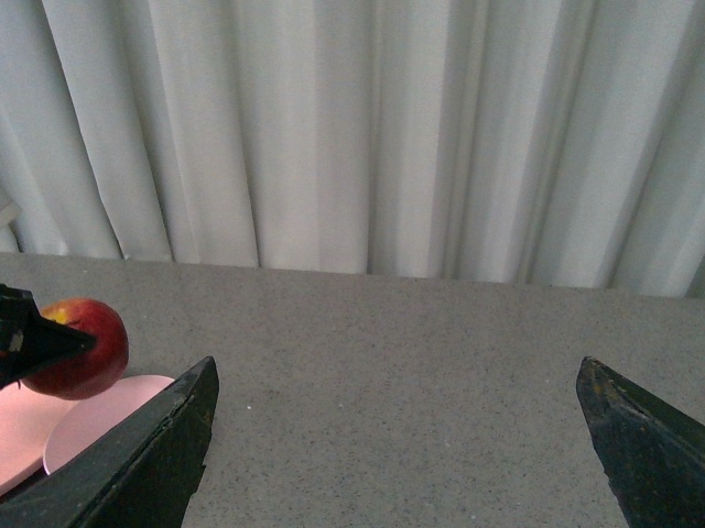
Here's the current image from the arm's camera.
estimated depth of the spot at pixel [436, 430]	43.6 cm
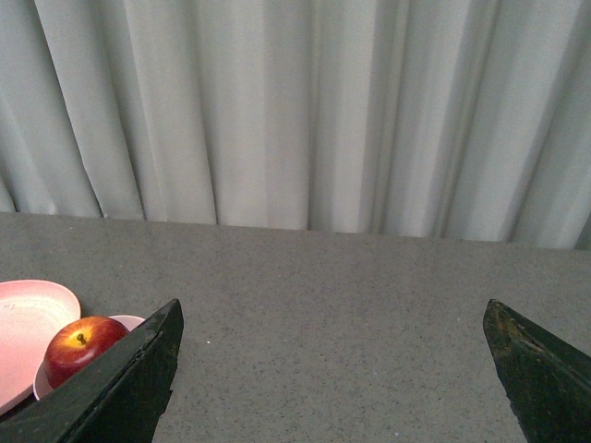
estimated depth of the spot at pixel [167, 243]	64.4 cm
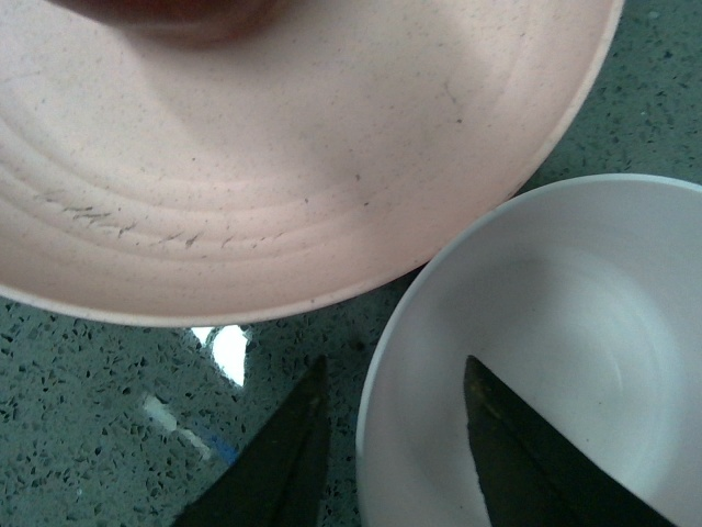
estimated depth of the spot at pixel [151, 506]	12.7 cm
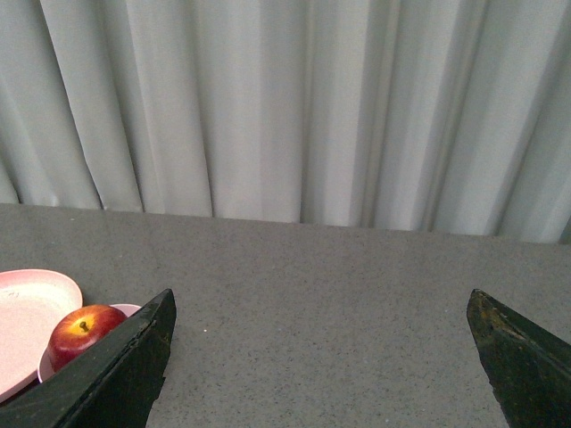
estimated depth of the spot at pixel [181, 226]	67.0 cm
